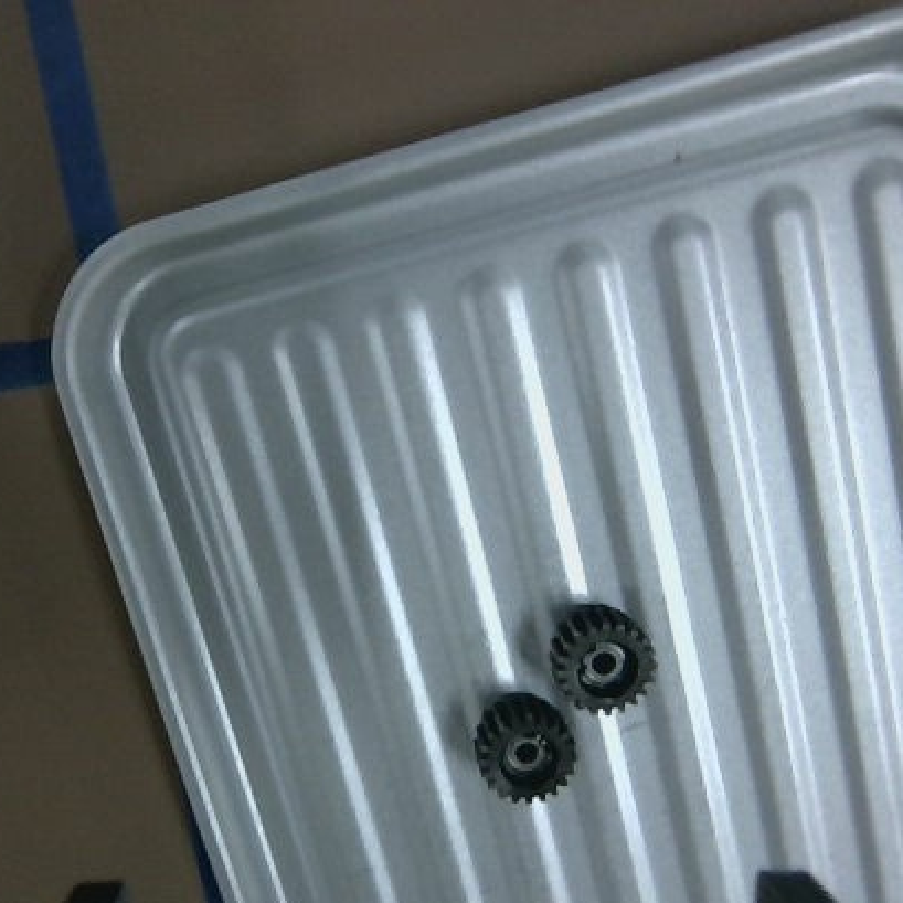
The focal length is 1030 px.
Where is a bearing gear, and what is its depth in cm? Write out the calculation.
Pixel: (524, 745)
Edges: (525, 694), (525, 800)
Apparent size = 800 - 694 = 106 px
Actual size ~ 2.3 cm
Distance = focal length * actual size / apparent size = 1030 * 2.3 / 106 = 22.3 cm
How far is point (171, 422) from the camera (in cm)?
21.8
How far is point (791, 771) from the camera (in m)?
0.23
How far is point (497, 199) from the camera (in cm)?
20.5
